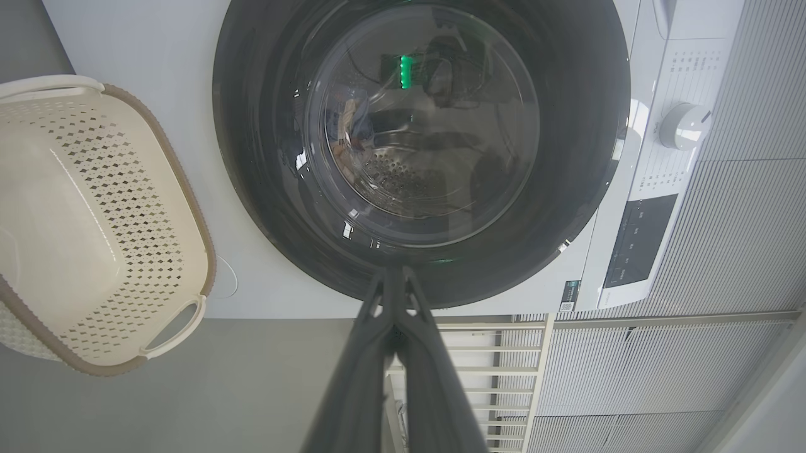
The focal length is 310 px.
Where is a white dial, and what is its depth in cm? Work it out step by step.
Pixel: (687, 121)
Edge pixels: (662, 121), (708, 131)
Size in pixels = √((708 − 662)² + (131 − 121)²) = 47 px
Physical size ≈ 5.3 cm
Depth = focal length × physical size ÷ size in pixels = 310 × 5.3 ÷ 47 = 35.0 cm
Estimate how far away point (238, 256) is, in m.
0.482
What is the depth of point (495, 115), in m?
0.378
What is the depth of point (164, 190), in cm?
40.4
